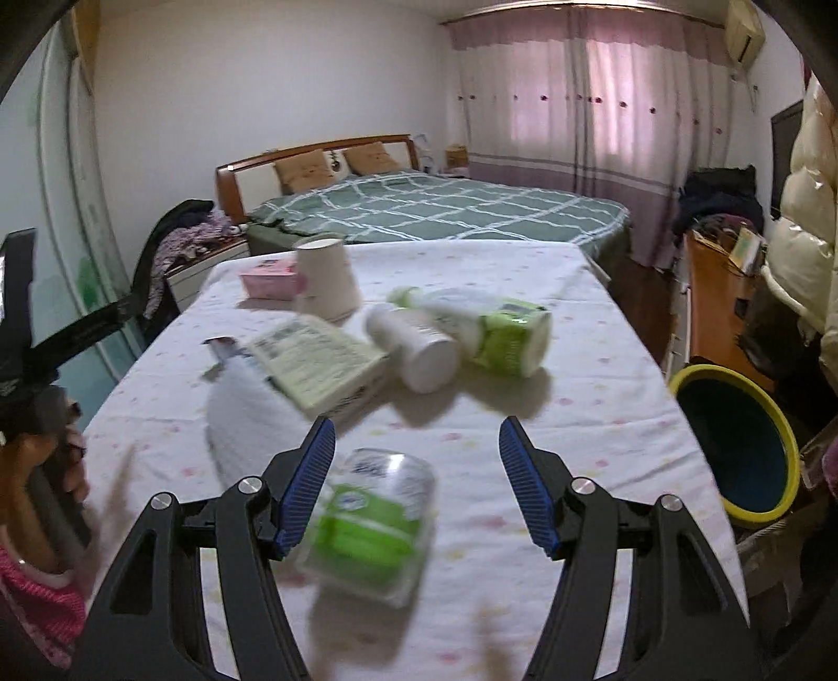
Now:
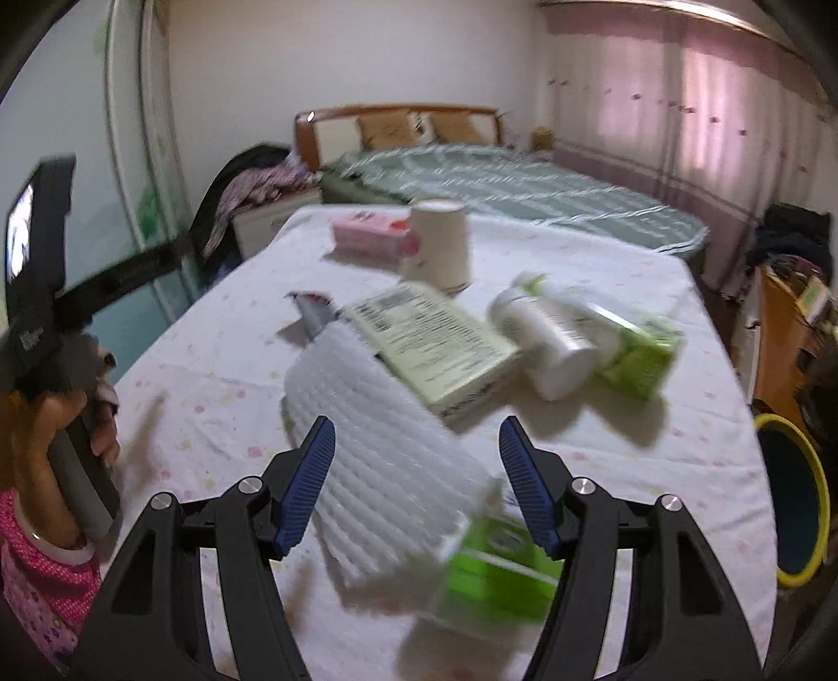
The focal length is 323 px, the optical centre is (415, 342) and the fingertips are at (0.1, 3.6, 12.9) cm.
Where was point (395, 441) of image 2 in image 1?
[278, 441]
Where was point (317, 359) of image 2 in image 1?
[225, 389]
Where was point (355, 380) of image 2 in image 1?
[248, 398]
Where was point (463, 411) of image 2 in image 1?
[345, 413]
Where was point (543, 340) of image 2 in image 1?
[401, 341]
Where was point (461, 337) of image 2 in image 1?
[336, 352]
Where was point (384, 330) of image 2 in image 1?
[275, 358]
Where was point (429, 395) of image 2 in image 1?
[305, 403]
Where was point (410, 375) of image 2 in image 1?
[292, 389]
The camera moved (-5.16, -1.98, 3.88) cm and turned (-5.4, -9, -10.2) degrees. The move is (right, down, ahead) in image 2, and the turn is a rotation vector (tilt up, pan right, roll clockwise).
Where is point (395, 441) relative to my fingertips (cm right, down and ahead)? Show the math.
Match in image 1: (278, 441)
Lens distortion: too large to triangulate
Depth: about 14.1 cm
Right of the camera = (x - centre x) * depth / focal length = (395 - 415) * 14.1 / 323 = -0.9 cm
Down from the camera = (y - centre y) * depth / focal length = (441 - 342) * 14.1 / 323 = 4.3 cm
Offset = (right, down, depth) - fingertips = (-0.9, 4.3, 14.1) - (0.1, 3.6, 12.9) = (-1.0, 0.7, 1.2) cm
Would the fingertips close on that exact spot? maybe
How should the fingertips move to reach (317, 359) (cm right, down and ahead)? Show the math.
Match in image 1: (225, 389)
Lens distortion: too large to triangulate
Depth: about 20.1 cm
Right of the camera: about -6.3 cm
Down from the camera: about 1.1 cm
Offset = (right, down, depth) - fingertips = (-6.3, 1.1, 20.1) - (0.1, 3.6, 12.9) = (-6.4, -2.5, 7.2) cm
Would the fingertips close on that exact spot? no
